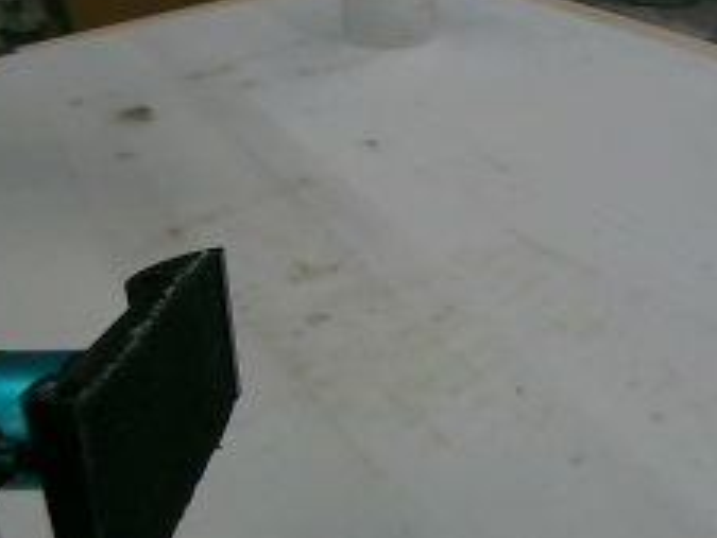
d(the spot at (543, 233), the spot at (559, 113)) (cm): 12.4
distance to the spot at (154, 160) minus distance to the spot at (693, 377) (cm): 16.4
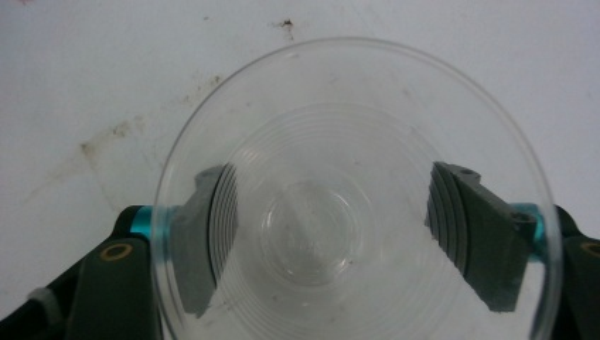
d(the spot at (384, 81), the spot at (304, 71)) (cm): 4.3
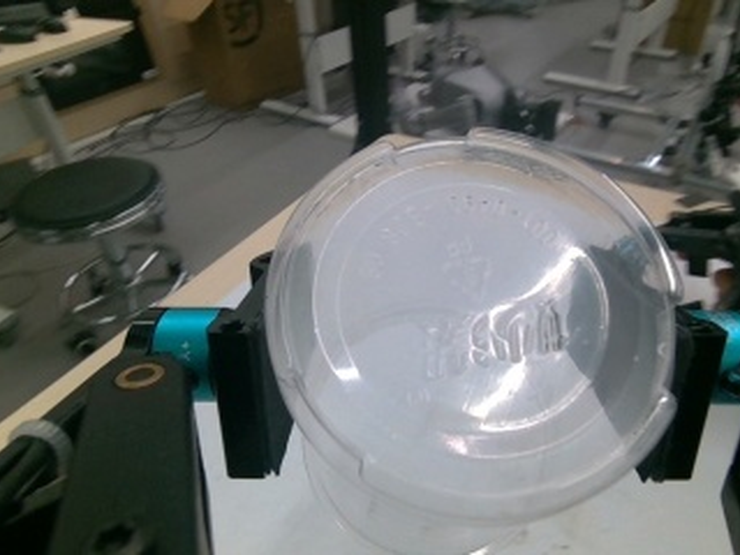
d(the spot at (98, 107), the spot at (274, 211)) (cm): 123.6
